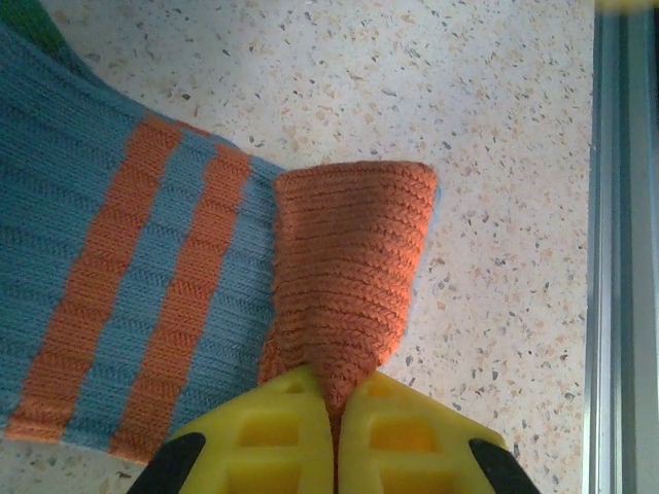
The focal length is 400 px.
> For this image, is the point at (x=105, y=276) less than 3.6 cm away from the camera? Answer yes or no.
no
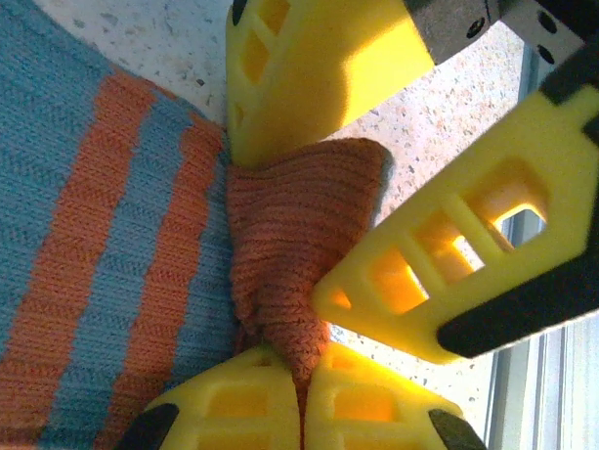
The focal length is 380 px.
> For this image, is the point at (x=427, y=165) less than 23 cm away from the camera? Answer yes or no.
yes
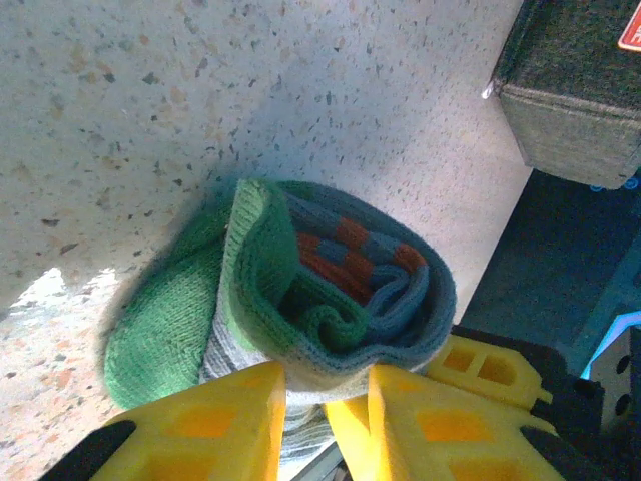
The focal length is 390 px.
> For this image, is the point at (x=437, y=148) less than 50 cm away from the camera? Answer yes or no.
yes
